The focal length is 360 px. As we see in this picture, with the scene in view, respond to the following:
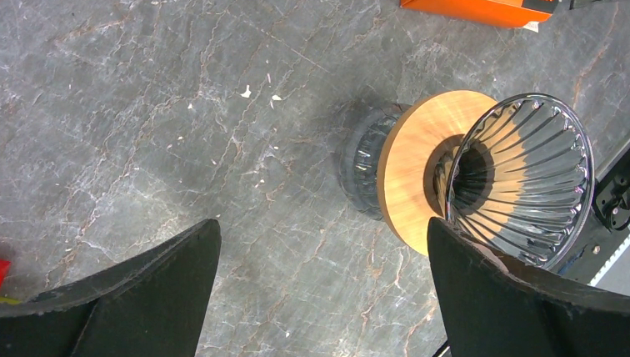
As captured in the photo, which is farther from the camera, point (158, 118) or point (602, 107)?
point (602, 107)

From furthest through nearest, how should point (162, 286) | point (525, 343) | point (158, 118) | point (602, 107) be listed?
point (602, 107) > point (158, 118) > point (162, 286) > point (525, 343)

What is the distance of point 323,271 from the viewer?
0.35 metres

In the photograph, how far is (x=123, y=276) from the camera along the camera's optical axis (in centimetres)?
8.8

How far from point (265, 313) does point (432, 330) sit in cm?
19.6

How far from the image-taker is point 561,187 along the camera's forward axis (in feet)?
0.73

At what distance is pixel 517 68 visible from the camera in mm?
382

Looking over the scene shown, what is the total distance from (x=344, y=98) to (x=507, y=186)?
6.09 inches

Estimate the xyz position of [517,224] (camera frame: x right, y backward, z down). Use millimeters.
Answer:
(139, -240, 32)

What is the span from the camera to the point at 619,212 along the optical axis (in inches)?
17.83

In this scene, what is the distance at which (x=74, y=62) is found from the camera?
0.861 ft

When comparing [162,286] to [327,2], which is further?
[327,2]

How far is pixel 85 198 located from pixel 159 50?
0.13 metres

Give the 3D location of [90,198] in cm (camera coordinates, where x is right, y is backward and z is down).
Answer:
(-17.1, -27.9, 1.5)

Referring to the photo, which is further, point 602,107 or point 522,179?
point 602,107

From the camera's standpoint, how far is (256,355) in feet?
1.11

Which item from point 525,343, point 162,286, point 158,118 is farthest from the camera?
point 158,118

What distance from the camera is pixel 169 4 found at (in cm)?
27.5

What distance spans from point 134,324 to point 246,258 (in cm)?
24.3

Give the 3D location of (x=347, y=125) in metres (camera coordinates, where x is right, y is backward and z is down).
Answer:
(0.031, -0.333, -0.049)

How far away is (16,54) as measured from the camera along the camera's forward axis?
0.25 meters

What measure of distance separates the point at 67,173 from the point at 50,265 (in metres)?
0.07

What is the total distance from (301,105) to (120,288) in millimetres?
254
